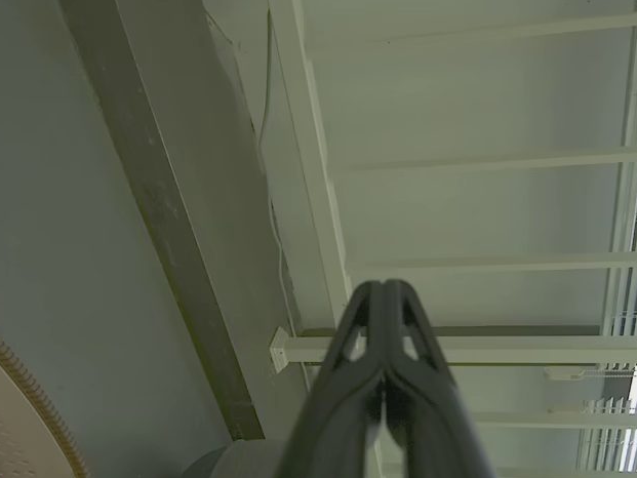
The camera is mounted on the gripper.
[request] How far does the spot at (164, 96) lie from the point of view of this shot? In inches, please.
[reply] Looks like 27.7 in.
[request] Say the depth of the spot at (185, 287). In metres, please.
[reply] The spot at (185, 287) sits about 0.807 m away.
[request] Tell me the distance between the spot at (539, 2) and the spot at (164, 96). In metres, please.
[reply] The distance is about 0.603 m.
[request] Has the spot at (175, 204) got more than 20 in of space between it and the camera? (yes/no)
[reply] yes
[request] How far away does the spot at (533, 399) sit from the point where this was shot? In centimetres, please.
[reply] It's 102.2 cm away.
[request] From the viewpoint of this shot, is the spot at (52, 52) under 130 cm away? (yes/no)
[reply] yes
